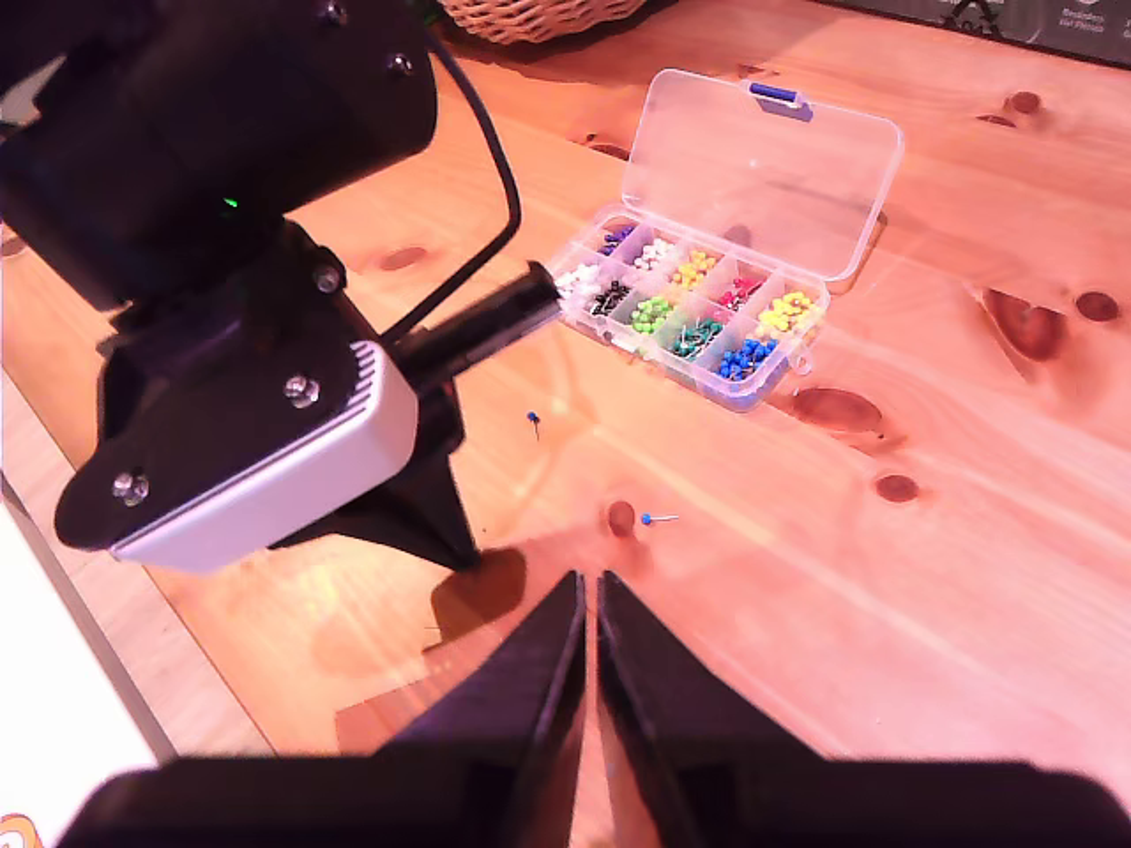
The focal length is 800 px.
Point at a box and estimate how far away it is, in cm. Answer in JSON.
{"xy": [751, 175], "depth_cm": 40.3}
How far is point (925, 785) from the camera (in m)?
0.055
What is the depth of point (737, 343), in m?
0.337
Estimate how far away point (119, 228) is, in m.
0.169
